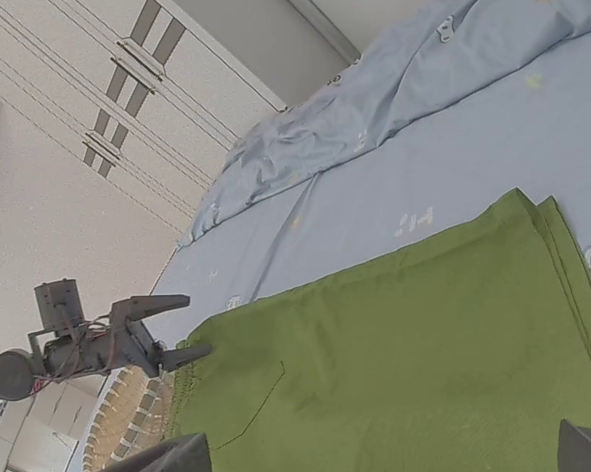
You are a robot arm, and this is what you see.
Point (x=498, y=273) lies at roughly 26.2 centimeters from the camera.
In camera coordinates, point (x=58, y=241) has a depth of 281.4 centimeters.
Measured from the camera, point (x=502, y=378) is 20.1 centimeters away.
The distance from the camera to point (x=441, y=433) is 18.9 centimeters.
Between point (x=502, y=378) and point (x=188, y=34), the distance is 147.0 centimeters.
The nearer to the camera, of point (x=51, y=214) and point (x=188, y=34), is point (x=188, y=34).
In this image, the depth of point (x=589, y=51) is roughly 32.8 centimeters.
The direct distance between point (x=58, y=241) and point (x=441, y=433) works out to 328.0 centimeters.
